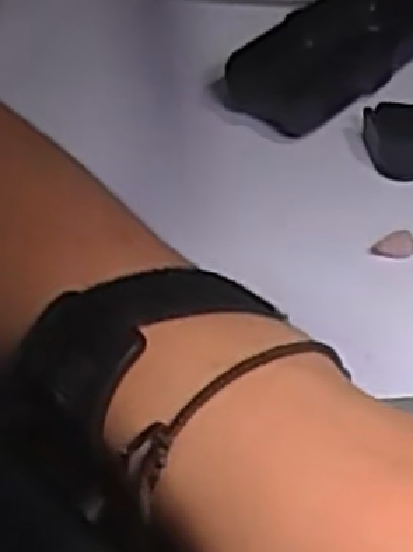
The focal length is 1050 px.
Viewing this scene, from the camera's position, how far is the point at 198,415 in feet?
0.788

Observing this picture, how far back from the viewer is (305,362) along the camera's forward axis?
255 mm

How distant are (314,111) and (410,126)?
44 mm

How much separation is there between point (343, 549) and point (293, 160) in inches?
10.00

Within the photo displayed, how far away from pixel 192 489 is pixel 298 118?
24.3 cm

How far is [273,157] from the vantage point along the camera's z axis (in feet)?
1.450

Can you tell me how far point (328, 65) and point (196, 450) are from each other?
0.936ft

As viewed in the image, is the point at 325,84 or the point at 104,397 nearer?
the point at 104,397

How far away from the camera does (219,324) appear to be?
0.876 ft

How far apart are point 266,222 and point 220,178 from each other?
3.8cm

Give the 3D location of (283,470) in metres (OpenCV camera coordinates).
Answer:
(0.017, 0.042, 0.224)

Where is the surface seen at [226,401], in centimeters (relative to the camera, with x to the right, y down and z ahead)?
(0.5, 2.9, 24.2)

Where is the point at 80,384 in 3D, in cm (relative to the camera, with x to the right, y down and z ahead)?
(-3.1, 2.7, 26.1)

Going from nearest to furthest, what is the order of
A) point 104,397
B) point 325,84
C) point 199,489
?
1. point 199,489
2. point 104,397
3. point 325,84

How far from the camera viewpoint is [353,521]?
0.681 ft

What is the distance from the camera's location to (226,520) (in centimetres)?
22.3

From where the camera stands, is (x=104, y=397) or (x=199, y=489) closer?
(x=199, y=489)

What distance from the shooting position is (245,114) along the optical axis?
1.503 feet

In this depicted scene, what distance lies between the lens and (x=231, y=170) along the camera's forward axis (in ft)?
1.457

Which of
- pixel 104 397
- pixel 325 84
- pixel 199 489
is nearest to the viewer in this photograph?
pixel 199 489

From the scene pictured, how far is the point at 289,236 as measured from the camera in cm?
40.8
